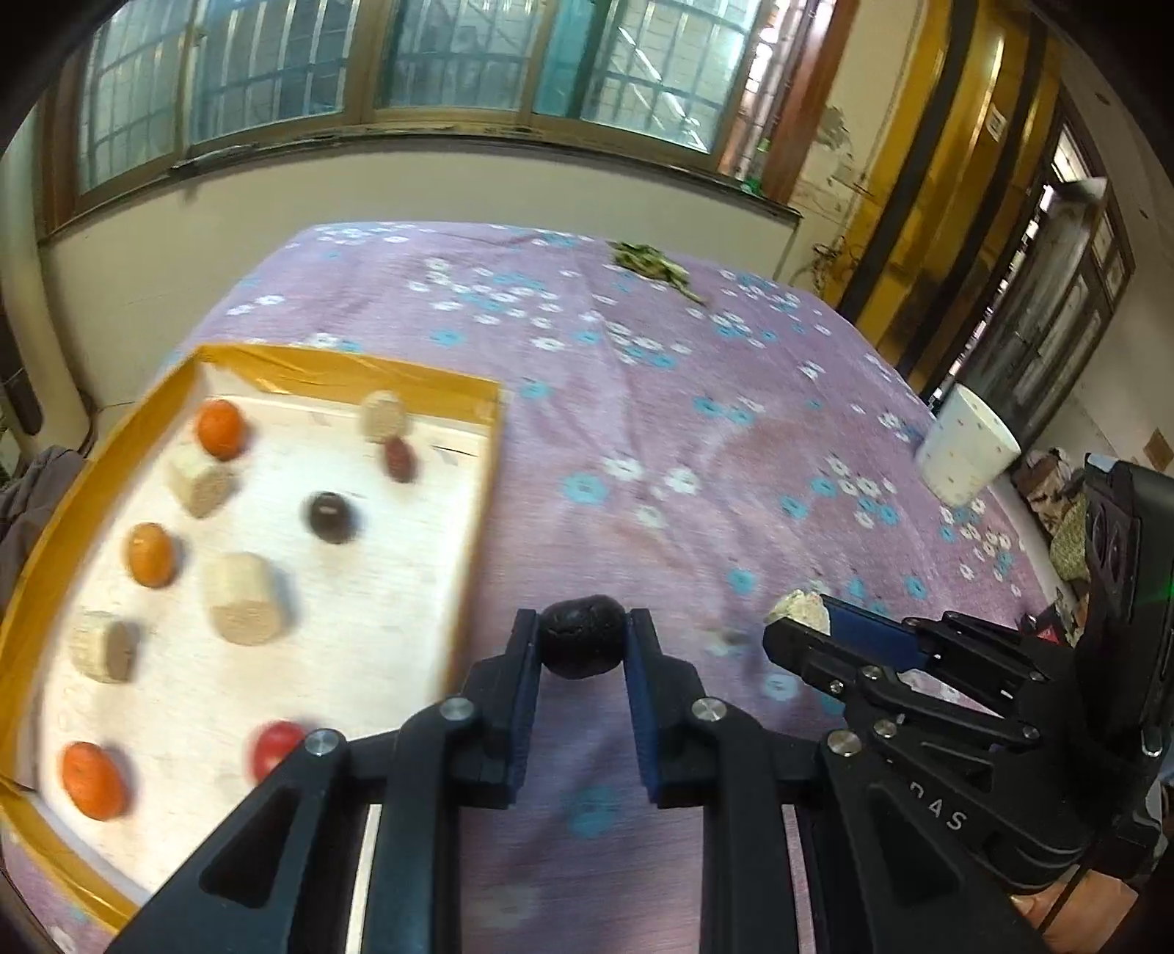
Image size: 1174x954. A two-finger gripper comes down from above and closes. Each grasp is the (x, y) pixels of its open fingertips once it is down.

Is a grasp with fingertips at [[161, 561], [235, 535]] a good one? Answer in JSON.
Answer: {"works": false, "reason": "misses"}

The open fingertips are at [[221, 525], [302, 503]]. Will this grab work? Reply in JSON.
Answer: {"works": false, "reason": "misses"}

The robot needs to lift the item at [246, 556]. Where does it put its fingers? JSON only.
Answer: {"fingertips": [[203, 627], [304, 592]]}

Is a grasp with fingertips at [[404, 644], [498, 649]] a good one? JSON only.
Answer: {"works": true}

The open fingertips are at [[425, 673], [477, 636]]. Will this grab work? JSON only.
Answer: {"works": false, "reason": "slips"}

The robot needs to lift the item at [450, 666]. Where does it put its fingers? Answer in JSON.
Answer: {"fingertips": [[420, 650], [481, 660]]}

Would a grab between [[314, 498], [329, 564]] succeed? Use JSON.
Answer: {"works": true}

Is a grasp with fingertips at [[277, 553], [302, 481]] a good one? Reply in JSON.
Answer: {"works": false, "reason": "misses"}

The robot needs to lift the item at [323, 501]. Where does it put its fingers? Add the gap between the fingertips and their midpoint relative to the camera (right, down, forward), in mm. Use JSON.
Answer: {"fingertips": [[296, 536], [367, 518]], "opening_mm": 38, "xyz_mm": [-122, 11, 199]}

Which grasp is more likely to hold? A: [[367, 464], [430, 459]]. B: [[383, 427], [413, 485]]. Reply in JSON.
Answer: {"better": "A", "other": "blocked"}

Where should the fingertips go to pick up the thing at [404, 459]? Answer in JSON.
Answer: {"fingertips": [[365, 467], [432, 459]]}

